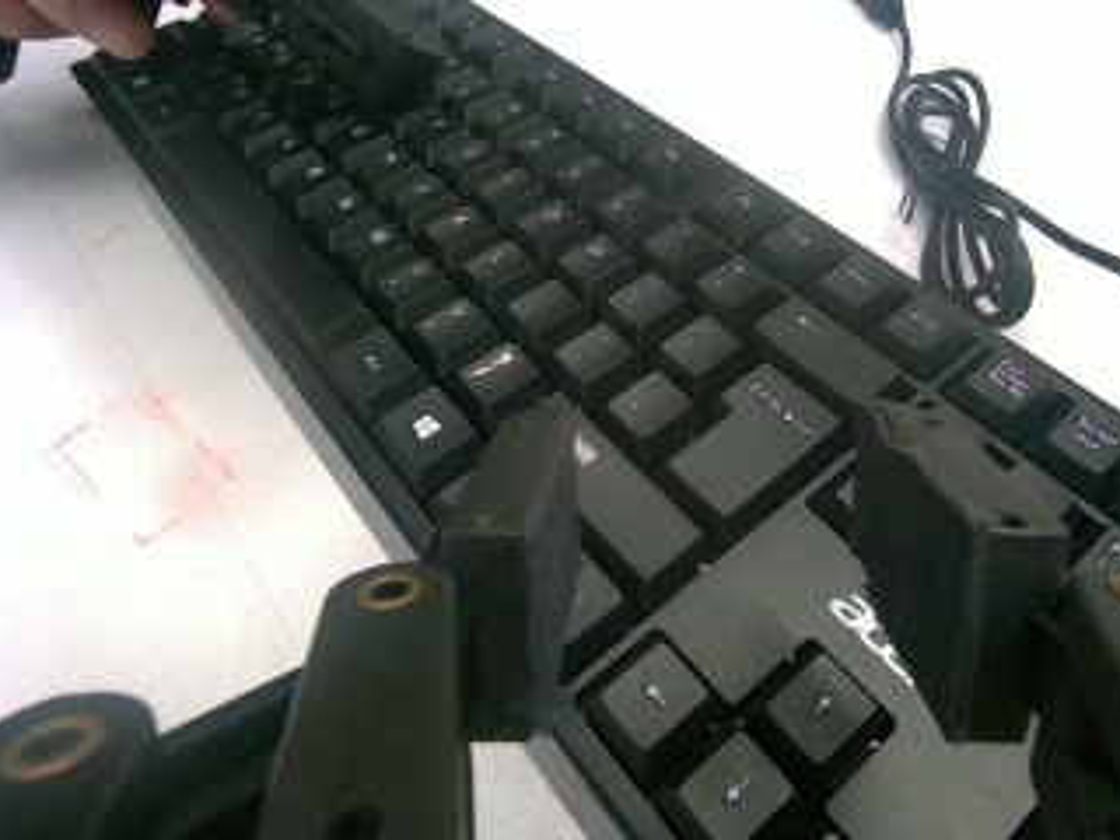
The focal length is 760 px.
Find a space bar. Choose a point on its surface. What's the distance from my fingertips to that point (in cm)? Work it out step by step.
Where the fingertips would meet: at (709, 477), depth ≈ 11.2 cm
Space bar: at (292, 274), depth ≈ 18.9 cm
Forward = object depth - fingertip depth = 18.9 - 11.2 = 7.7 cm
Right of the fingertips ≈ -9.8 cm
Down from the fingertips ≈ -4.5 cm
Total distance = √(forward² + right² + down²) = √(7.7² + (-9.8)² + (-4.5)²) = 13.3 cm
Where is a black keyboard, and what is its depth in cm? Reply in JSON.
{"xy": [488, 250], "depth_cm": 19.2}
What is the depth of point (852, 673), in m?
0.128
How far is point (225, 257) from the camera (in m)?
0.199
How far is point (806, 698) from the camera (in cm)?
12.4
